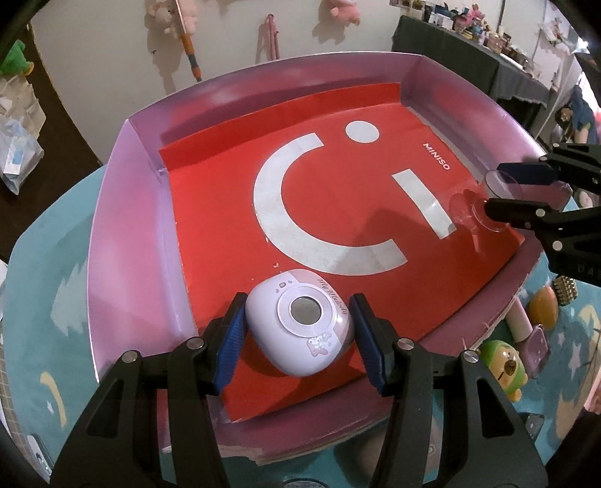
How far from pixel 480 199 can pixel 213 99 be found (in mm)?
246

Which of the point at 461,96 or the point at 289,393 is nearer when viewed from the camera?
the point at 289,393

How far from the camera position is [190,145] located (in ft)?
0.559

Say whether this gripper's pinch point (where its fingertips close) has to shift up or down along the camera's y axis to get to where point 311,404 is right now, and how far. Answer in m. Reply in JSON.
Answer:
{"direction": "down", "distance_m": 0.052}

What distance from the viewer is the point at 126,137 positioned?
0.412ft

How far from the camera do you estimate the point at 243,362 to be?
0.111 meters

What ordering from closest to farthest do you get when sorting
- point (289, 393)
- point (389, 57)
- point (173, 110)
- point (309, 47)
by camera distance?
point (289, 393) < point (173, 110) < point (389, 57) < point (309, 47)

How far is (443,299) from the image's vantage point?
0.122m

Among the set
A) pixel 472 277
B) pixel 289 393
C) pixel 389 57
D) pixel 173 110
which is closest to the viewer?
pixel 289 393

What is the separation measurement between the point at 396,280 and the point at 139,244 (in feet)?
0.519

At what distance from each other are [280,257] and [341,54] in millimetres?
191

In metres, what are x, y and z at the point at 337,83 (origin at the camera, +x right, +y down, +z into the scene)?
(0.038, -0.152, 0.187)

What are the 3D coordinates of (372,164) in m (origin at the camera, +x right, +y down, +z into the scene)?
(0.061, -0.062, 0.178)

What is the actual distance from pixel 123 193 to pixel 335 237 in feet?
0.462

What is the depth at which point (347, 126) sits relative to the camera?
7.80 inches

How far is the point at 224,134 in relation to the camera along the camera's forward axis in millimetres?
177

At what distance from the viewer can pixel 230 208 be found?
0.533ft

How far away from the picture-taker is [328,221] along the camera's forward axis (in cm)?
15.5

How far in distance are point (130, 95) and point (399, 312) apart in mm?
1266

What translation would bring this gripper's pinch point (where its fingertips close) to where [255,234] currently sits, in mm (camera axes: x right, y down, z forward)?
(-28, -38, 22)

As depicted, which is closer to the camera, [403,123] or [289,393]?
[289,393]

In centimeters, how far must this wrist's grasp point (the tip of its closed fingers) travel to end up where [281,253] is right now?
3.1

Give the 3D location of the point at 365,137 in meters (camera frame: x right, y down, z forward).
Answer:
(0.062, -0.094, 0.193)

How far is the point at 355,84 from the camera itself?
0.193 meters

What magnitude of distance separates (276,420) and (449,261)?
146 mm

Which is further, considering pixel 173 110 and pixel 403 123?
pixel 403 123

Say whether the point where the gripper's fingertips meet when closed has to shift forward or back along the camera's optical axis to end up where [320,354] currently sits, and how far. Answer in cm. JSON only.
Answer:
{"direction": "back", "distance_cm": 4.3}
